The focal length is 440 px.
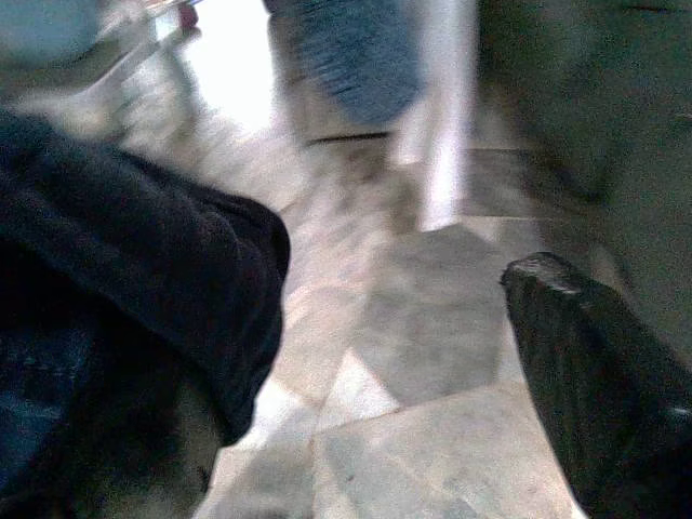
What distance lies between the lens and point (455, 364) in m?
0.831

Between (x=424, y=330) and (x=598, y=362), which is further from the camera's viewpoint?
(x=424, y=330)

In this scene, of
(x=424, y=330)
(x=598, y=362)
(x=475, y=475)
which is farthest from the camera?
(x=424, y=330)

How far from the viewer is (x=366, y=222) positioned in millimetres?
1071

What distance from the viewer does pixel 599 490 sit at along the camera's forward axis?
0.064 metres

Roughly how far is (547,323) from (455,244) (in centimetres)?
95.0

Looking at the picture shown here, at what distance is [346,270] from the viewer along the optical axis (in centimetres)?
97.8

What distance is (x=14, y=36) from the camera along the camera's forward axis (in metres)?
0.939

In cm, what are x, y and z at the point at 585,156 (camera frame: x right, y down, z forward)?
(49.4, -20.5, 89.8)

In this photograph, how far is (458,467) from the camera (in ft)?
2.337

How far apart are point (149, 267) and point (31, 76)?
1.098m

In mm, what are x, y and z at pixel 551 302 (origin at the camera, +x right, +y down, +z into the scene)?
(36, 8, 77)

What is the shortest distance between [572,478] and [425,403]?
766mm

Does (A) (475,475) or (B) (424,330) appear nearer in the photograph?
(A) (475,475)

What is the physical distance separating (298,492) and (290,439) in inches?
3.39

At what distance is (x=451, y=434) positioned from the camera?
0.751 metres

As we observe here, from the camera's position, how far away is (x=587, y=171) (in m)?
0.890

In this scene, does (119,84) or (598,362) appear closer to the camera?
(598,362)

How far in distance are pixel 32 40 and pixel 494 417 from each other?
1223 millimetres

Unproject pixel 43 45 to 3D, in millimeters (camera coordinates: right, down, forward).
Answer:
(-672, -463, 959)

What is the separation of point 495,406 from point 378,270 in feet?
1.188

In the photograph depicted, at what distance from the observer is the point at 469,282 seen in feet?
3.068

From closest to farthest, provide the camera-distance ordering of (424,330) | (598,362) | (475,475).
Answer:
1. (598,362)
2. (475,475)
3. (424,330)
